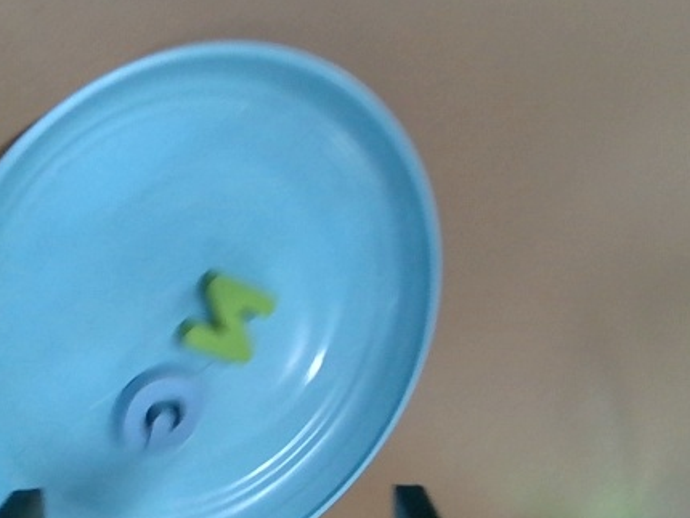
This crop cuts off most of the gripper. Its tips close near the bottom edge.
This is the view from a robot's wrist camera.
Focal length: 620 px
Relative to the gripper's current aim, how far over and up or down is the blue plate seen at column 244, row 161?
Move the gripper 0.6 centimeters right and 9.3 centimeters up.
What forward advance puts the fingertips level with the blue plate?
About 7.4 centimeters, forward only.
